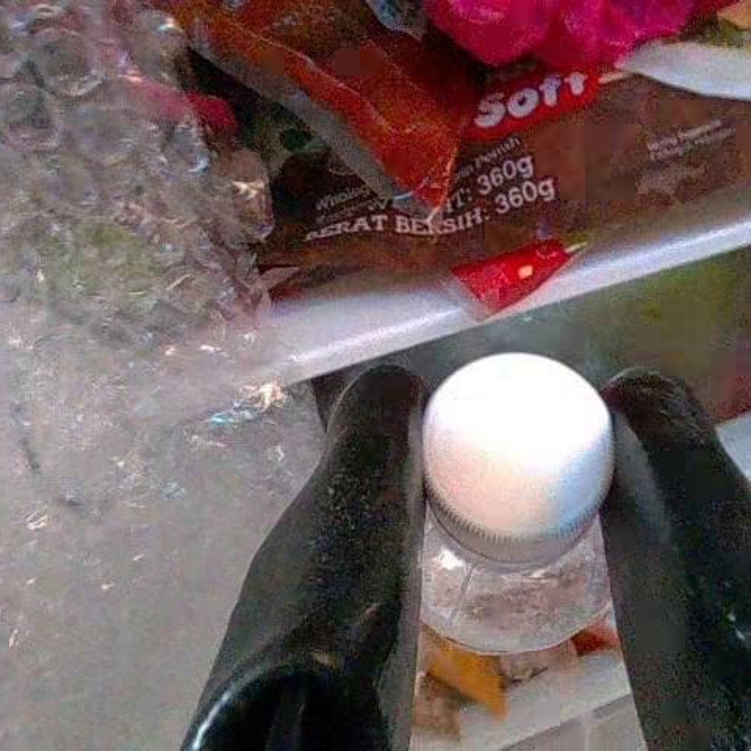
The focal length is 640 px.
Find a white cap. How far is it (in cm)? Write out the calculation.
Pixel: (517, 438)
Edge pixels: (517, 354), (517, 560)
Size in pixels = 560 - 354 = 206 px
Real size: about 2.9 cm
Distance from the camera = focal length * real size / size in pixels = 640 * 2.9 / 206 = 9.0 cm
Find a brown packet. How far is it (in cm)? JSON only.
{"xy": [570, 155], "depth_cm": 18.2}
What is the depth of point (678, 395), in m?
0.09
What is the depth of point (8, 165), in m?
0.11
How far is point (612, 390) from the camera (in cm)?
9.5
